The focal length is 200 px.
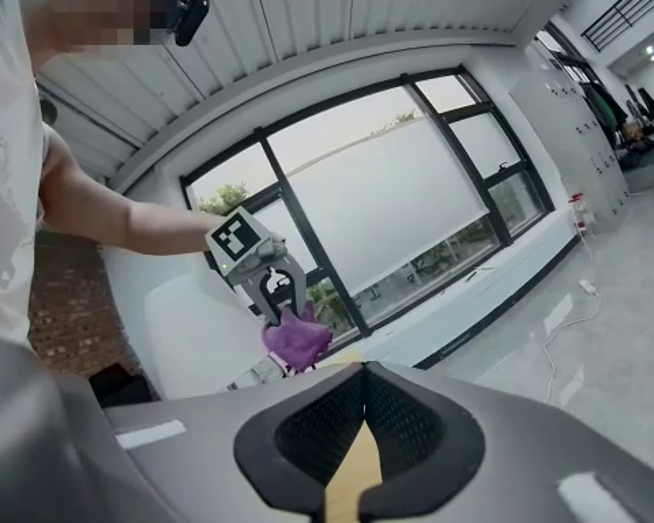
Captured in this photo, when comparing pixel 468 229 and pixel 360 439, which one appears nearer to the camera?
pixel 360 439

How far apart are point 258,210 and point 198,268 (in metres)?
0.715

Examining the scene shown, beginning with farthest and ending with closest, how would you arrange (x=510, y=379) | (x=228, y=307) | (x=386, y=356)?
(x=386, y=356) > (x=510, y=379) > (x=228, y=307)

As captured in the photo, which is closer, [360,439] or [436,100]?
[360,439]

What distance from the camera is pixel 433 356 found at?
1.366m

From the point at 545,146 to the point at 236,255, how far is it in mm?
2855

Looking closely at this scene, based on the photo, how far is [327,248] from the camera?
1791 millimetres

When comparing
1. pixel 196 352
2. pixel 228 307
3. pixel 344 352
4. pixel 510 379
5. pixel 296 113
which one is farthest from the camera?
pixel 296 113

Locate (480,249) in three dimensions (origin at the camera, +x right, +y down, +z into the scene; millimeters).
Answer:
(1525, -117, 1713)

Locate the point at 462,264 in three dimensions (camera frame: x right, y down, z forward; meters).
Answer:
(1.299, 0.035, 1.718)

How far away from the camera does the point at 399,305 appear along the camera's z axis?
1.753 meters

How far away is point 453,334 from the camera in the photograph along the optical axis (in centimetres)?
135.6

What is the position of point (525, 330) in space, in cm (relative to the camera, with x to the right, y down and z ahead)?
(135.2, 49.8, 99.3)

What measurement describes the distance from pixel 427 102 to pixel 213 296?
2.511m

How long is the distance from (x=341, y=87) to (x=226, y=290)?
2.268 meters

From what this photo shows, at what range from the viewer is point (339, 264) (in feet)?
5.836

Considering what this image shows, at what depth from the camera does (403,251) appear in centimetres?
173.9

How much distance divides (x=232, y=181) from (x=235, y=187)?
71mm

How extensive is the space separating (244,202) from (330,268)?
3.171 ft

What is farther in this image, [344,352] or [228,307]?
[344,352]

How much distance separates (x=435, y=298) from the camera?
1.569 meters

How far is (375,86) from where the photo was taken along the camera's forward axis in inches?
70.62

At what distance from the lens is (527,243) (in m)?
1.327
